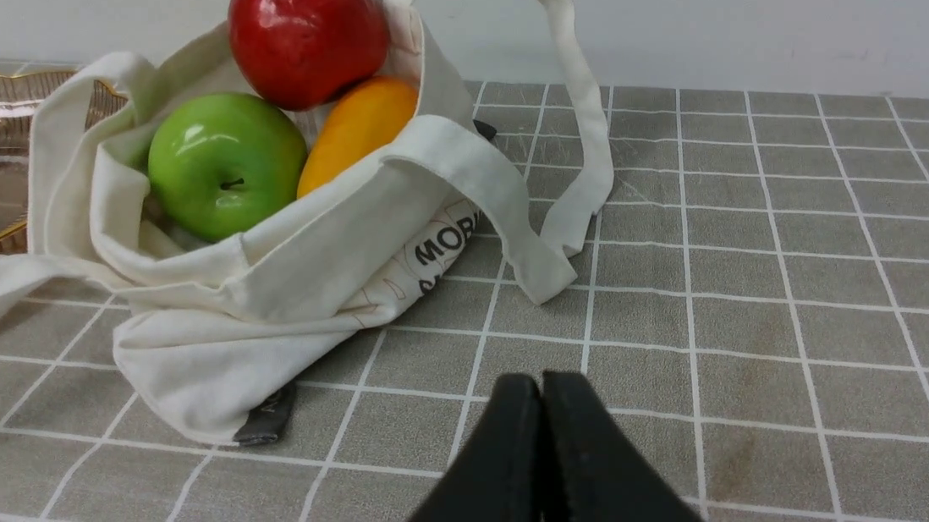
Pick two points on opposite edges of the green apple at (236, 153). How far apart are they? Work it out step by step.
Real size ≈ 7.6 cm
Endpoints: (158, 201), (290, 121)
Size in pixels = √((290 - 158)² + (201 - 121)²) = 154 px
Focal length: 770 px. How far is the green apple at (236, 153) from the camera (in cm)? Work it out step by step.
Distance from the camera = focal length · real size / size in pixels = 770 · 7.6 / 154 = 38.0 cm
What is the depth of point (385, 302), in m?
0.351
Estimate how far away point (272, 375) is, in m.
0.320
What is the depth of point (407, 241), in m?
0.376
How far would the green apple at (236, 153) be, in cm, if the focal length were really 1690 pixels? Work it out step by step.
Distance from the camera = focal length · real size / size in pixels = 1690 · 7.6 / 154 = 83.4 cm
